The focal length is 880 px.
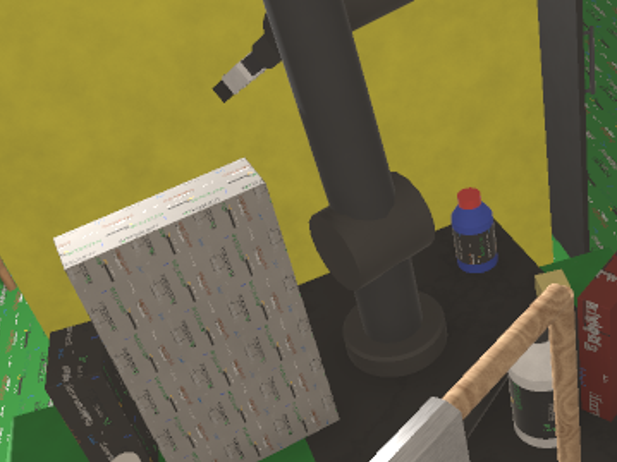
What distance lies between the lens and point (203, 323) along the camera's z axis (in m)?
0.87

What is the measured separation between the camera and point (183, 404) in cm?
90.7

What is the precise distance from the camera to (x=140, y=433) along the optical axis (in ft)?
3.22

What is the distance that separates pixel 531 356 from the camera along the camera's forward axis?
2.814 ft

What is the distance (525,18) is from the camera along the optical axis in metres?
1.22

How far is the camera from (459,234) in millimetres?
1132

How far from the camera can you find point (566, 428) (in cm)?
68.5

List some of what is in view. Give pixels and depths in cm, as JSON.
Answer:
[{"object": "bottle", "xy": [473, 232], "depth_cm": 112.0}, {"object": "box", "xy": [95, 401], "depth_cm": 92.4}]

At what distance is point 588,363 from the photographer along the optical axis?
2.930ft

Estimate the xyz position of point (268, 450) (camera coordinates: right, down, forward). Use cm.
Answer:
(-4.4, 25.0, 99.2)
